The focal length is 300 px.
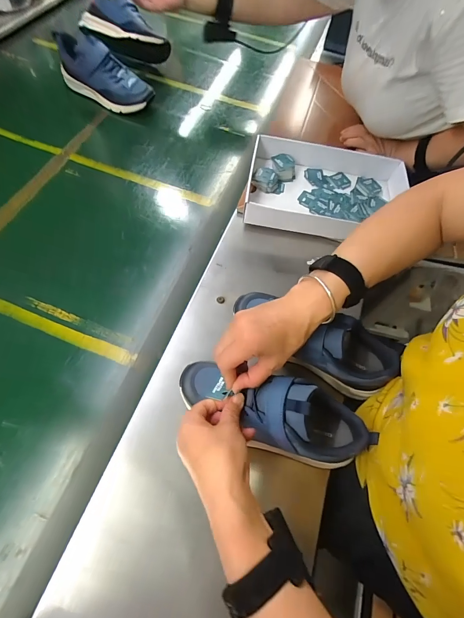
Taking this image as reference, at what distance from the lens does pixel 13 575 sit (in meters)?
0.335

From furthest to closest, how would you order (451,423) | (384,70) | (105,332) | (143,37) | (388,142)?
(143,37)
(388,142)
(384,70)
(105,332)
(451,423)

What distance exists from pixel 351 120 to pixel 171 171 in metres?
0.462

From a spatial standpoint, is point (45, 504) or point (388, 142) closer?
point (45, 504)

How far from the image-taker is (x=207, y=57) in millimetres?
872

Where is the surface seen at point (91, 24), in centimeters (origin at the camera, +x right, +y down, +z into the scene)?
(-35.1, -71.1, 75.6)

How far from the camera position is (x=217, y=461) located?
0.865 feet

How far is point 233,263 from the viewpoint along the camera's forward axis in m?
0.524

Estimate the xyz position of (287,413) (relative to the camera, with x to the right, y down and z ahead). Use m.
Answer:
(0.059, 0.111, 0.321)

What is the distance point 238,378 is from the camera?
0.339 m

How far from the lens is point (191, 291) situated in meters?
0.505

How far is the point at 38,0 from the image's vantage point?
882 millimetres

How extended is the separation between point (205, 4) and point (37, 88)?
0.726 m

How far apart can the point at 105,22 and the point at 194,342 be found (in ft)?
2.771

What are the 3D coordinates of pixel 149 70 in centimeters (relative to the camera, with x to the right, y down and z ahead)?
(-22.6, -65.6, 82.9)

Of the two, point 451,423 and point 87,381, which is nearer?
point 451,423

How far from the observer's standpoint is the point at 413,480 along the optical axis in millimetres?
213

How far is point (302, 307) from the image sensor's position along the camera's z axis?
0.323m

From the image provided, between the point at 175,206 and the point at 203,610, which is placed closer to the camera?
the point at 203,610

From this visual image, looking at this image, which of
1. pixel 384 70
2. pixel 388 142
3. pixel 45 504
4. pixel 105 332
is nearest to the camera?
pixel 45 504

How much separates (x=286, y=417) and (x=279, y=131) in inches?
33.41

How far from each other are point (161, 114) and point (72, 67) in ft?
0.687

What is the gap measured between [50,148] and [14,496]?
2.132 feet
